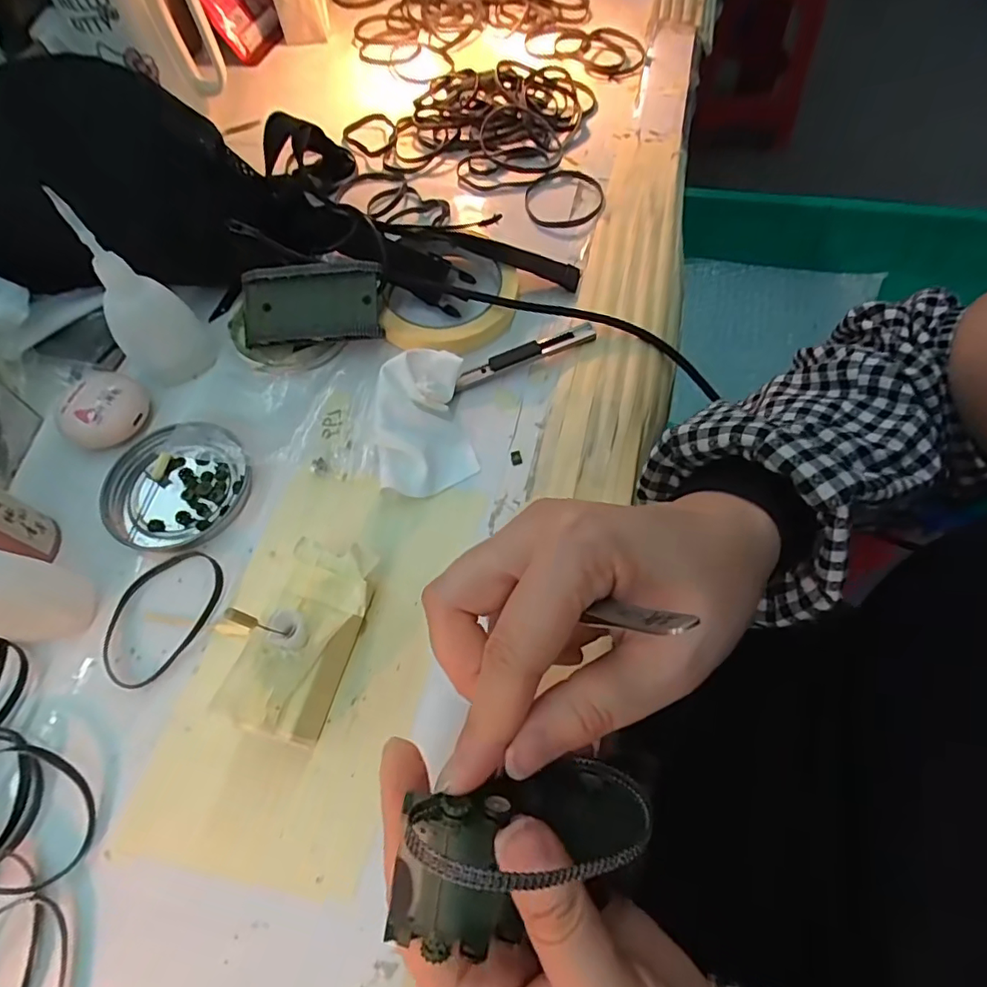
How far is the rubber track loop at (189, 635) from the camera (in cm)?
27.9
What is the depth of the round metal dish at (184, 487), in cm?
31.0
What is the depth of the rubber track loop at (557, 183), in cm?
41.7
